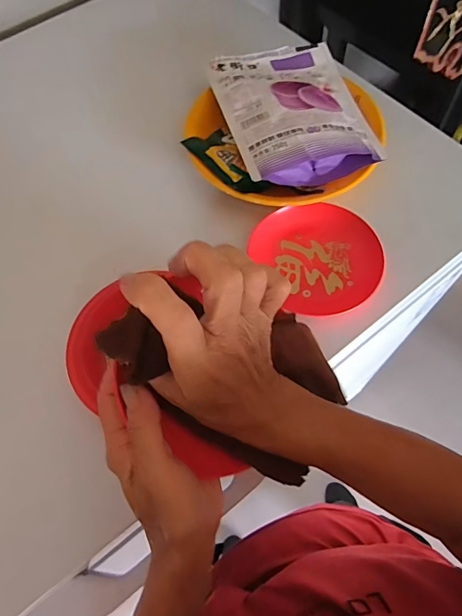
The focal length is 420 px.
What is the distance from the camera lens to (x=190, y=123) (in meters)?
0.538

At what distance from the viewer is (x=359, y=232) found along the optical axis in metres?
0.471

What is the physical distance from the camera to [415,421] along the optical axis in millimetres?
1531

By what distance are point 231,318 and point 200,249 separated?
42 mm

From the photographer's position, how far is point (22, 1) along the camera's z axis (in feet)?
2.322

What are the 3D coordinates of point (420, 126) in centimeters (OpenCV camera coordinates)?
(26.6, -25.4, 58.5)

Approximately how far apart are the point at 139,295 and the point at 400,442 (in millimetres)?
216

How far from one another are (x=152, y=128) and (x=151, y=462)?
0.556 meters

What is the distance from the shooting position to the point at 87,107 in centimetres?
66.1

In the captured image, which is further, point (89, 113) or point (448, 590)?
point (89, 113)

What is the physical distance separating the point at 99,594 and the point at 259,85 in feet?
1.910

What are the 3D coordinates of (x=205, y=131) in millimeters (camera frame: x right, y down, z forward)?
(-33, -228, 538)

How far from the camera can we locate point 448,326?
137.8 cm

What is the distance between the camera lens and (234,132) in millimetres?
498

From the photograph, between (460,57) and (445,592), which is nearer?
(445,592)

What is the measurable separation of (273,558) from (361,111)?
0.529 meters

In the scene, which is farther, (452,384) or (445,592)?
(452,384)

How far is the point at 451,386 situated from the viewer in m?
1.440

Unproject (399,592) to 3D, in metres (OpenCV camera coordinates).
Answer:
(0.108, 0.183, 0.268)

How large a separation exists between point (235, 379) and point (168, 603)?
0.147 meters

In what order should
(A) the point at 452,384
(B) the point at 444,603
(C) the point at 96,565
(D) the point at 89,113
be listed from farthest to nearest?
1. (A) the point at 452,384
2. (D) the point at 89,113
3. (C) the point at 96,565
4. (B) the point at 444,603

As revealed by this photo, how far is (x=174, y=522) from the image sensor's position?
24.6 cm

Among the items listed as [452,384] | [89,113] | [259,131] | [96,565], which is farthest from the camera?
[452,384]
